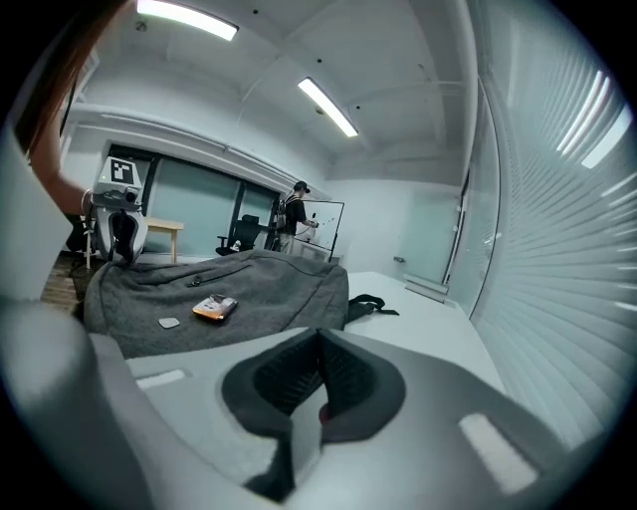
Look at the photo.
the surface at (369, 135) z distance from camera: 2.79 meters.
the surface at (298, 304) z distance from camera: 0.25 meters.
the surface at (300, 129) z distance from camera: 2.95 meters.
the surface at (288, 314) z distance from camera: 0.21 meters.
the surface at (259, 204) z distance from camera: 3.29 meters.
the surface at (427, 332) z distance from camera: 0.32 meters.
